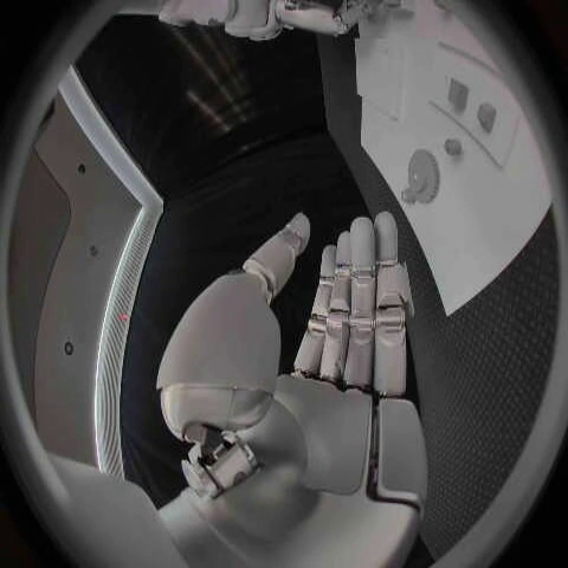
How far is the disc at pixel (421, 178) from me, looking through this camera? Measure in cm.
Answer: 13
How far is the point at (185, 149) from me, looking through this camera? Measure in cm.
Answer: 80
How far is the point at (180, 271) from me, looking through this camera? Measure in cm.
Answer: 82
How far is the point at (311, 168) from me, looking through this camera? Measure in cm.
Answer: 68
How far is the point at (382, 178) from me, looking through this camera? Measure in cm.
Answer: 24
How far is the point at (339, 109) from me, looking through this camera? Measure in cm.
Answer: 30
